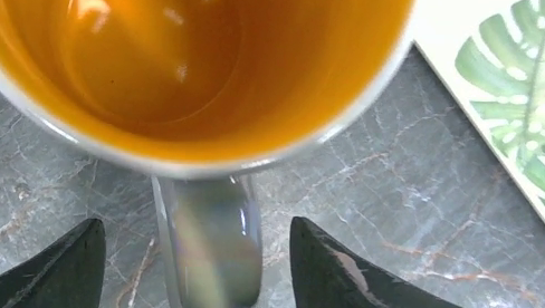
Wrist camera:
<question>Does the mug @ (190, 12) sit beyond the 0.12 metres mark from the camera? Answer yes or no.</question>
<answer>Yes</answer>
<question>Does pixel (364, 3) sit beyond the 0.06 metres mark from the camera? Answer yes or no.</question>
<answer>Yes</answer>
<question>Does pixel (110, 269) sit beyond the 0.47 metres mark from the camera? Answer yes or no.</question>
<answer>No</answer>
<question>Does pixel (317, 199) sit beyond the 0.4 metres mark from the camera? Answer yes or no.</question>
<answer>No</answer>
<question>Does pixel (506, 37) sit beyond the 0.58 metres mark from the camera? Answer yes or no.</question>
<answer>No</answer>
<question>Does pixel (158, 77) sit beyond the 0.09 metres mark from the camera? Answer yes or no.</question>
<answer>Yes</answer>
